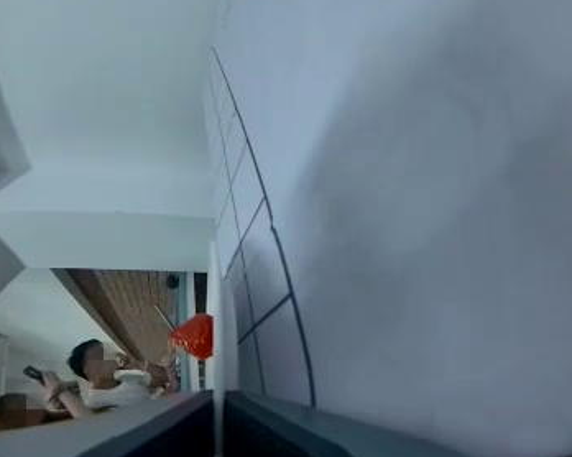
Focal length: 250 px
Which sits in front relative to the camera, pixel (249, 359) or pixel (329, 94)?

Pixel (329, 94)

Need to know if pixel (253, 114) is further from the camera than pixel (86, 304). Yes or no?

No

Pixel (0, 276) is how far from the camera?

52.6 centimeters

distance from pixel (0, 276) to pixel (253, 114)?

109.7 centimeters

Measure how far pixel (249, 359) and pixel (395, 214) are from each other.

11.9 centimeters

Camera-wise, pixel (9, 303) or pixel (395, 214), which is closer?

Pixel (395, 214)

Using depth, how far is pixel (9, 303) from pixel (86, 304)?

58.3 centimeters

